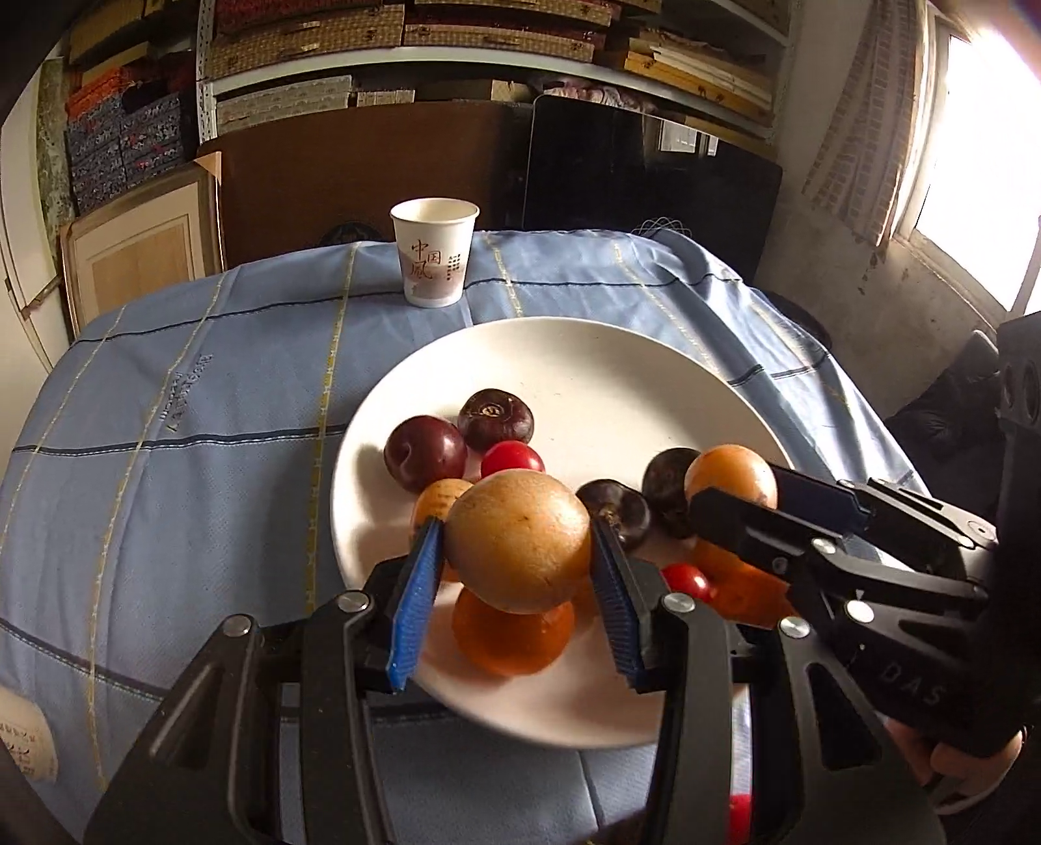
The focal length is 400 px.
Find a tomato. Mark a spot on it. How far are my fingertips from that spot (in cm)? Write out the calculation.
Where the fingertips would meet: at (514, 532), depth ≈ 13.1 cm
Tomato: at (511, 453), depth ≈ 18.9 cm
Forward = object depth − fingertip depth = 18.9 − 13.1 = 5.8 cm
Right of the fingertips ≈ -0.1 cm
Down from the fingertips ≈ -2.3 cm
Distance = √(forward² + right² + down²) = √(5.8² + (-0.1)² + (-2.3)²) = 6.2 cm
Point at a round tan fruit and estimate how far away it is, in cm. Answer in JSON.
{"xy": [518, 544], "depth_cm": 10.5}
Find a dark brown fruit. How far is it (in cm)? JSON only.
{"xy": [663, 476], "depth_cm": 19.2}
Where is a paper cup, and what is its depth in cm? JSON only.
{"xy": [435, 227], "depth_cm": 27.3}
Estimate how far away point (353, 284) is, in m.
0.35
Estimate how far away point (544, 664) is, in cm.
12.8
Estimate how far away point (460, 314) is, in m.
0.33
